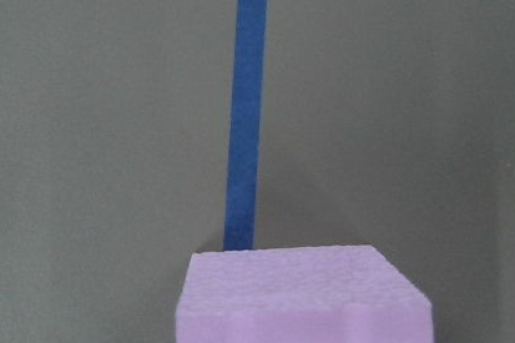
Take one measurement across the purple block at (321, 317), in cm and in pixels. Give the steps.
True span ≈ 5.9 cm
Edge pixels: (177, 317), (430, 317)
Apparent span = 430 - 177 = 253 px
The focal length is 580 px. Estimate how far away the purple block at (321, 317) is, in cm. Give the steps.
Depth = focal length × true span / apparent span = 580 × 5.9 / 253 = 13.5 cm
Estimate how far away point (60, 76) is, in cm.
19.6
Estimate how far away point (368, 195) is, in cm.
19.9
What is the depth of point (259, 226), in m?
0.198
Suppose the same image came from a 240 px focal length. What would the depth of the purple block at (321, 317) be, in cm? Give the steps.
Depth = focal length × true span / apparent span = 240 × 5.9 / 253 = 5.6 cm
